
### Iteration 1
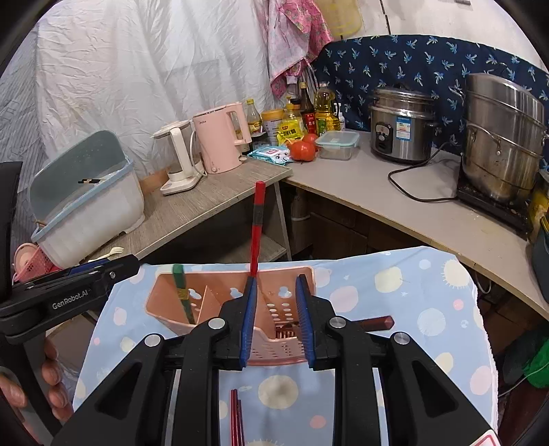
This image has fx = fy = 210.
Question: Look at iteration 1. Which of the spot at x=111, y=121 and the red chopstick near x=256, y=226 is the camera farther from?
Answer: the spot at x=111, y=121


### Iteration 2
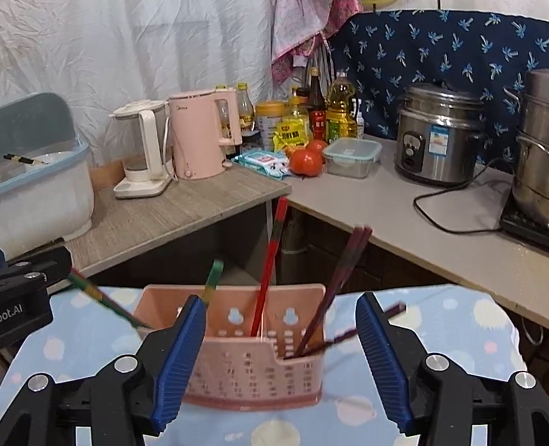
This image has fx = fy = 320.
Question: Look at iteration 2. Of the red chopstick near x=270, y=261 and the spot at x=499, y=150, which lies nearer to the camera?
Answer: the red chopstick near x=270, y=261

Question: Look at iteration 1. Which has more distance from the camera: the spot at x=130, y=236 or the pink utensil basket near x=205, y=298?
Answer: the spot at x=130, y=236

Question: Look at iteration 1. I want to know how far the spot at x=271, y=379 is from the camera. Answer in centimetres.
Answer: 24.2 cm

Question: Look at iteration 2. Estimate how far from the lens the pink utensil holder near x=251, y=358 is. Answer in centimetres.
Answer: 27.5 cm

